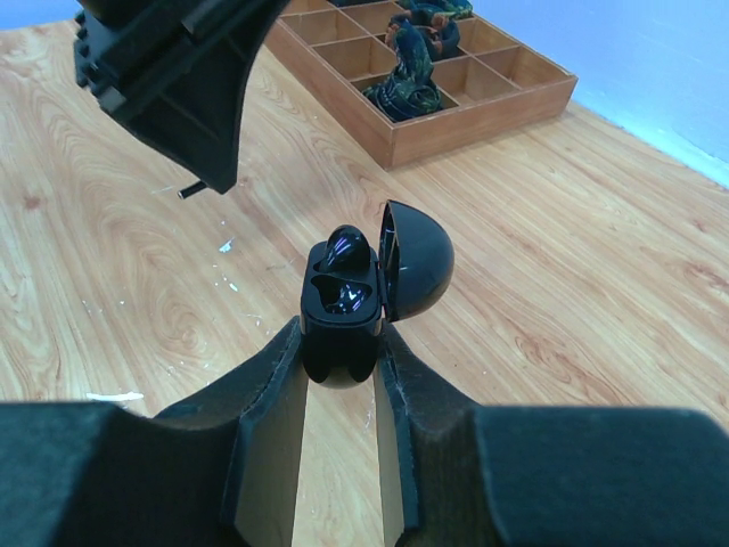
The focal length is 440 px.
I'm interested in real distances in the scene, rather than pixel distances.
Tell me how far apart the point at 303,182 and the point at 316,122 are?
0.103 metres

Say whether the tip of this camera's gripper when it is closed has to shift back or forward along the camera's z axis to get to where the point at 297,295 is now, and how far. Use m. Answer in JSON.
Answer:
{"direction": "forward", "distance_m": 0.187}

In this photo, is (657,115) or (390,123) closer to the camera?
(390,123)

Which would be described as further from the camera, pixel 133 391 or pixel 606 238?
pixel 606 238

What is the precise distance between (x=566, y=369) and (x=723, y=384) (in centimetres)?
11.8

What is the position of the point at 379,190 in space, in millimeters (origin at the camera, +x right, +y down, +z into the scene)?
(18, -75, 421)

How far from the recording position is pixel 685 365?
32.7cm

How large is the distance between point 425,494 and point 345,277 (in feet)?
0.228

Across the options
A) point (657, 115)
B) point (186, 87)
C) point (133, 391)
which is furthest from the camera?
point (657, 115)

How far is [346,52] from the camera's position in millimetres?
522

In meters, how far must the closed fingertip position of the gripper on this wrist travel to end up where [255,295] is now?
0.198

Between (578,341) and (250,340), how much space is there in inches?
9.54

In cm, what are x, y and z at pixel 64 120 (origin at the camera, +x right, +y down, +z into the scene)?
(-30.4, -15.4, 44.8)

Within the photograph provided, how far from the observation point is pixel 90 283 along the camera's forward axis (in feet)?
1.070

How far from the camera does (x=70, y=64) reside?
51.7 centimetres

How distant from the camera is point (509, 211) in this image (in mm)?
419

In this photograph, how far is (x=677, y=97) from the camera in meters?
0.499

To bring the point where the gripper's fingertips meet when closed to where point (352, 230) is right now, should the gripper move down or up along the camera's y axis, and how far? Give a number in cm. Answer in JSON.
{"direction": "up", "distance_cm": 3.1}

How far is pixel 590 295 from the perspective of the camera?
36.2 cm

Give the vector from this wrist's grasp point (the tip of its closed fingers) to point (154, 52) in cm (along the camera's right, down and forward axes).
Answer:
(-7.9, -10.9, 3.1)

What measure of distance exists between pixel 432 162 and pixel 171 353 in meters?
0.307

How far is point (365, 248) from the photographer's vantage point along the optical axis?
0.410 ft

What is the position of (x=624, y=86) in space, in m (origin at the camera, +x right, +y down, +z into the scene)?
(0.323, -0.226, 0.537)

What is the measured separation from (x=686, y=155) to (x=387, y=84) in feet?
1.200

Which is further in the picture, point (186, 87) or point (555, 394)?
point (555, 394)

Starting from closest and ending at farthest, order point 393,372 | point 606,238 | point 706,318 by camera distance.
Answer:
point 393,372, point 706,318, point 606,238

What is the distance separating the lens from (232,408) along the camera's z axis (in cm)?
7.5
